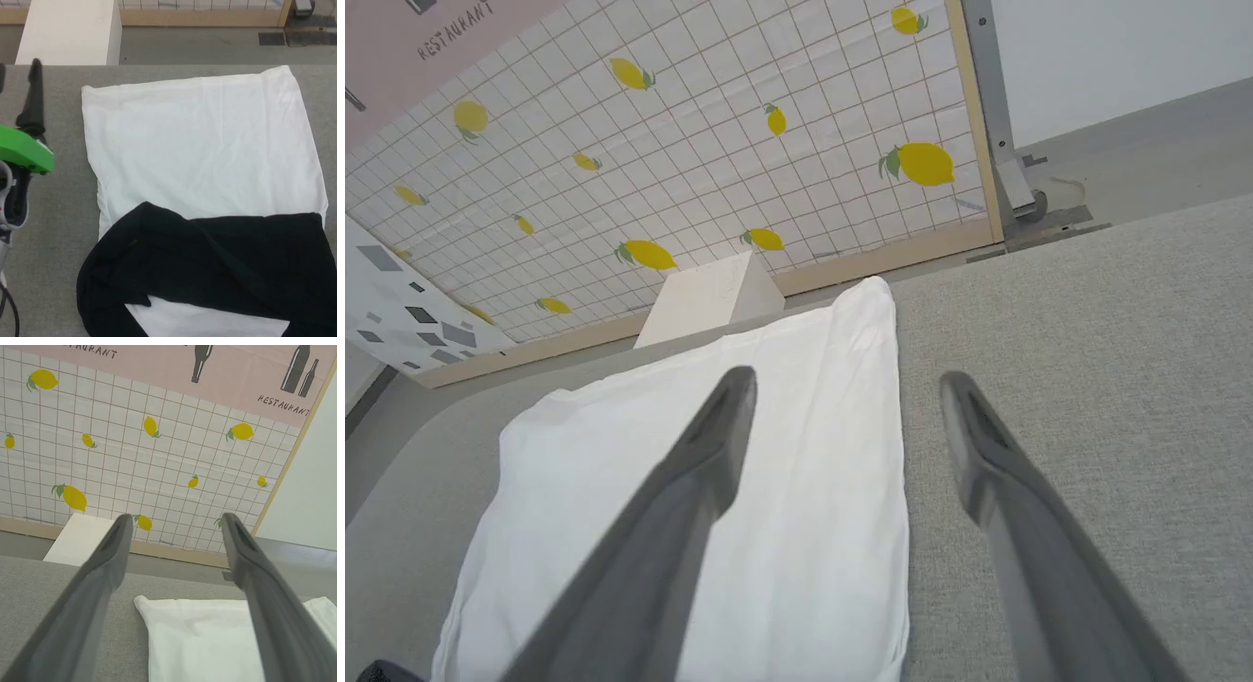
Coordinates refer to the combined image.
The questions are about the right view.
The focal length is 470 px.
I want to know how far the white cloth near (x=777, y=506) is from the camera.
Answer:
It's roughly 26.5 centimetres from the lens.
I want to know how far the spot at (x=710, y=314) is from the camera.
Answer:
It's roughly 86.9 centimetres from the lens.
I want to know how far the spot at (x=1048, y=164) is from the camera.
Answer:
It's roughly 89.8 centimetres from the lens.
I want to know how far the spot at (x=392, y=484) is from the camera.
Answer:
It's roughly 53.1 centimetres from the lens.
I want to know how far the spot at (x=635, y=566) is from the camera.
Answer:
It's roughly 6.4 centimetres from the lens.
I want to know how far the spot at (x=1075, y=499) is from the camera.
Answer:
It's roughly 19.7 centimetres from the lens.
